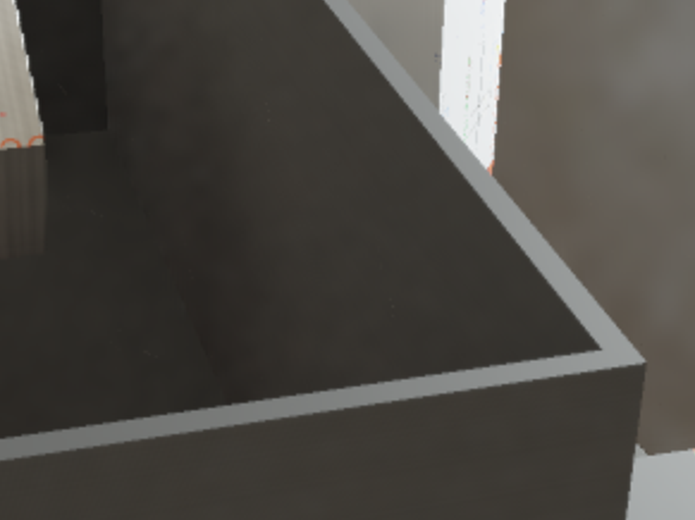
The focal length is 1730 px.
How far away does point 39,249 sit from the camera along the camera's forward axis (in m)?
0.62

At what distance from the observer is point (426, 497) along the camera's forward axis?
322 millimetres

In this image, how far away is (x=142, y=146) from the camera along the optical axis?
2.694ft

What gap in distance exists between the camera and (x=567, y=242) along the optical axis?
1286 millimetres
